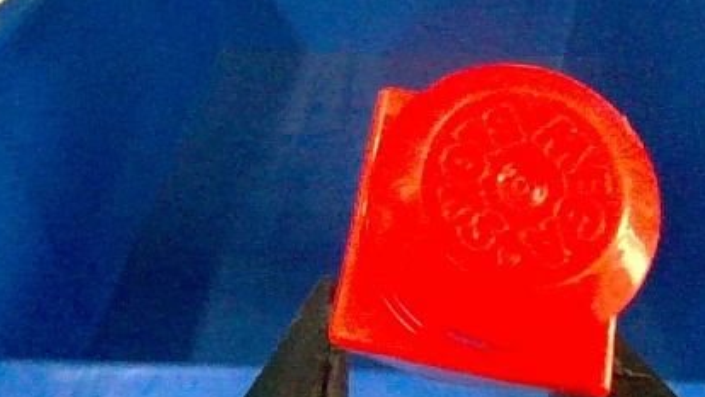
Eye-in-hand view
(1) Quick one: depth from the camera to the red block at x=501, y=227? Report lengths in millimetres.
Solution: The red block at x=501, y=227 sits about 68 millimetres away.
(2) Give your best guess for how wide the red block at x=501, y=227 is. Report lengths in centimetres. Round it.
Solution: roughly 3 centimetres
